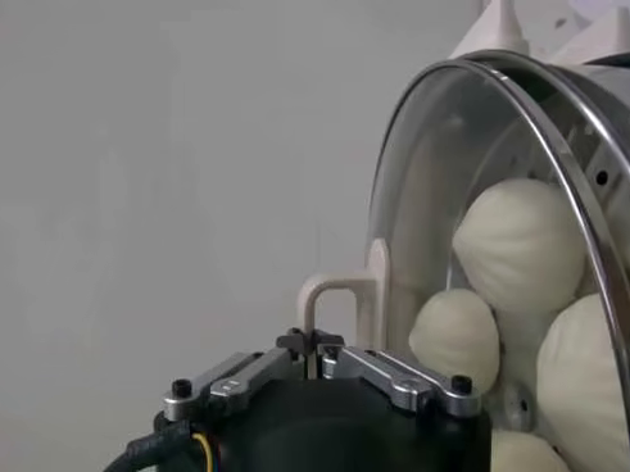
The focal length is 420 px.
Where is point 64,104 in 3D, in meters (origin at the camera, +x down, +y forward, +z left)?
(-0.172, 0.529, 0.328)

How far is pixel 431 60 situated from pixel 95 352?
0.602m

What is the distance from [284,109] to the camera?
1.873 feet

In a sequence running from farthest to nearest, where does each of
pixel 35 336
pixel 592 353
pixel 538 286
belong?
pixel 35 336 > pixel 538 286 > pixel 592 353

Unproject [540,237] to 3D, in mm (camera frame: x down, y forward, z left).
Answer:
(1, 223, -115)

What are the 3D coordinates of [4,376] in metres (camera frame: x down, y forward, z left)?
(0.179, 0.505, 0.396)

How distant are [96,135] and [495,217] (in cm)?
50.0

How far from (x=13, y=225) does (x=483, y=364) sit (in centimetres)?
55.8

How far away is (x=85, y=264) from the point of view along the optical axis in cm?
52.5

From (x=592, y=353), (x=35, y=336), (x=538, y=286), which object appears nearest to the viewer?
(x=592, y=353)

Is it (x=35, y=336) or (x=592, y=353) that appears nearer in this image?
(x=592, y=353)

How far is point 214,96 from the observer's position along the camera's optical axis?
0.559 meters

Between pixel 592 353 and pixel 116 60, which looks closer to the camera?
pixel 592 353

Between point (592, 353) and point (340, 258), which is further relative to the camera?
point (340, 258)

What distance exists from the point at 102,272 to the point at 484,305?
453 mm

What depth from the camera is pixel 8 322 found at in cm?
50.8

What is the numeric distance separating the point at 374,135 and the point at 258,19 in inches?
8.84

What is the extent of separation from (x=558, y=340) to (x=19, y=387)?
1.962ft

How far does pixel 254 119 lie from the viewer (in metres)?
0.565

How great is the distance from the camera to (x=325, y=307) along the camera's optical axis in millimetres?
562

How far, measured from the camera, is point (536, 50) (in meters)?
0.492

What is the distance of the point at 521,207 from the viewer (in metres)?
0.232

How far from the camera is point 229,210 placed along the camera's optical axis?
554mm
